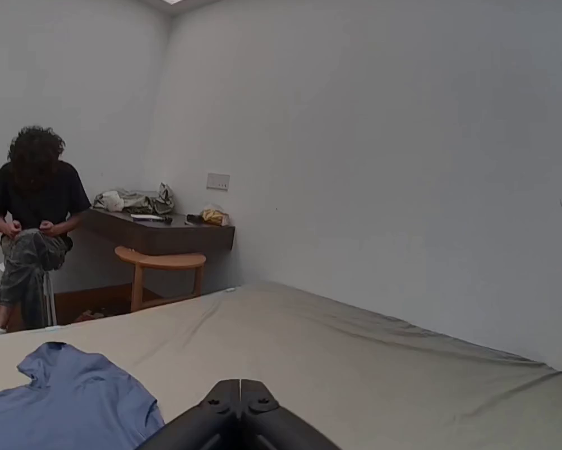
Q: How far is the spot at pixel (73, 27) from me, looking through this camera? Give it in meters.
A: 1.539 meters
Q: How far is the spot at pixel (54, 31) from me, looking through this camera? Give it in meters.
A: 1.440 meters
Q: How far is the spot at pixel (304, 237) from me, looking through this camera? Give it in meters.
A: 1.620 meters
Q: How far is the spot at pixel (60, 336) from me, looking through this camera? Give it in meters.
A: 0.708 meters
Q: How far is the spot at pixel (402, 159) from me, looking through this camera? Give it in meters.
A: 1.368 meters
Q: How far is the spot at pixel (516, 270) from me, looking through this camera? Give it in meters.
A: 1.102 meters
